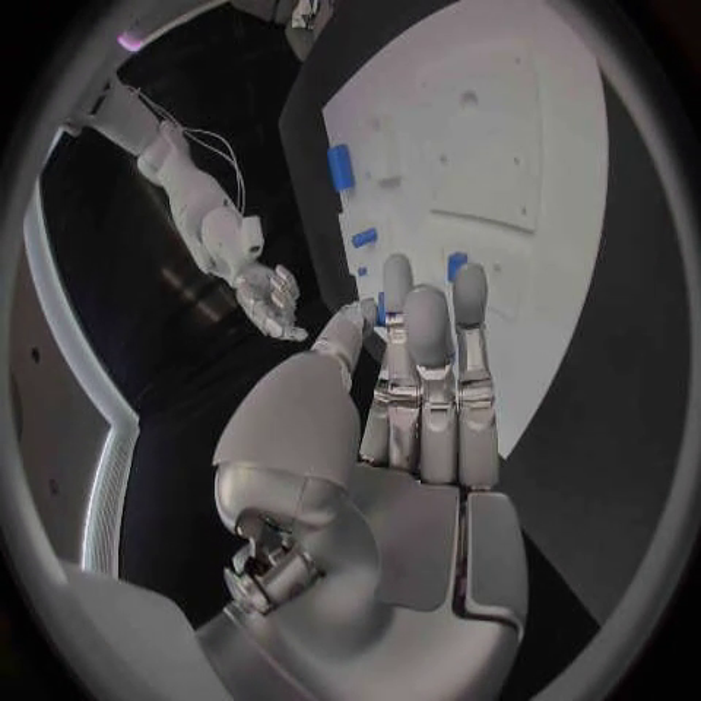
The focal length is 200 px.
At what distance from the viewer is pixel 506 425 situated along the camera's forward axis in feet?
0.631

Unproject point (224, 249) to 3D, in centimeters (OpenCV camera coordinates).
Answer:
(-18.2, -11.4, 22.9)

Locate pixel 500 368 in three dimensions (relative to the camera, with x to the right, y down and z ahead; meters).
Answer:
(0.156, 0.016, 0.177)

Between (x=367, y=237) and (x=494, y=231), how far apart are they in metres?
0.168

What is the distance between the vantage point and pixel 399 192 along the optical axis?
8.06 inches

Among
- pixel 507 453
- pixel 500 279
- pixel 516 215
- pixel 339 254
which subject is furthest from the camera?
pixel 339 254

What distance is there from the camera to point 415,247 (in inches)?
8.81

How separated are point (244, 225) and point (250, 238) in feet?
0.074

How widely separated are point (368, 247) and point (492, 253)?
19.8 centimetres

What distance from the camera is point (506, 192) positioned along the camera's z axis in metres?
0.102

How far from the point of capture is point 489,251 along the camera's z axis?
0.140 metres

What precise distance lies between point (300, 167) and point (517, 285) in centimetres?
53.4

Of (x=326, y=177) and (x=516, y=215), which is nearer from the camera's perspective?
(x=516, y=215)

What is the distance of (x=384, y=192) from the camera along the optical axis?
0.737 feet

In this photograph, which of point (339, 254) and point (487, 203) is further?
point (339, 254)

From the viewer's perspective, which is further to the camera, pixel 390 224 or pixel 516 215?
pixel 390 224

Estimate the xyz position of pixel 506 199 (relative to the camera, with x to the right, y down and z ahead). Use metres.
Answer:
(0.113, -0.090, 0.105)

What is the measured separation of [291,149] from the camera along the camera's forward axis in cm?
42.4

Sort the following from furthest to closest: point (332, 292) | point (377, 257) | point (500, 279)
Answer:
point (332, 292) → point (377, 257) → point (500, 279)

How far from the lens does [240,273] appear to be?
0.244m

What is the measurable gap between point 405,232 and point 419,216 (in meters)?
0.033

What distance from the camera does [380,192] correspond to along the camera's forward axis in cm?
23.2
